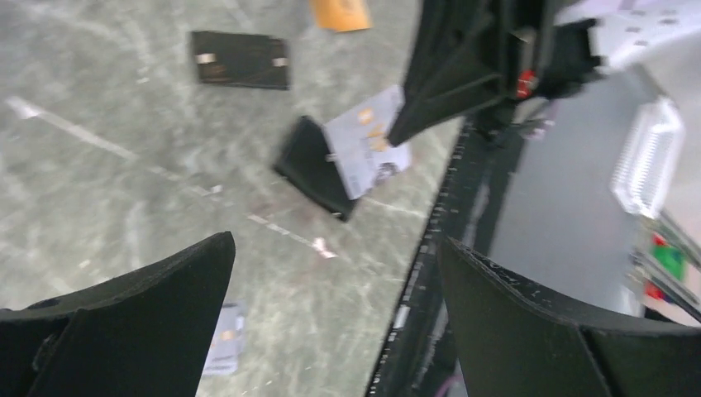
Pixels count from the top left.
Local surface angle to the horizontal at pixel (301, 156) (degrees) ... 1
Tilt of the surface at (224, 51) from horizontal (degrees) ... 2
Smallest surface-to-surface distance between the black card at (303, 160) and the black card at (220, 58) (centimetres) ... 4
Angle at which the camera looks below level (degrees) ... 62
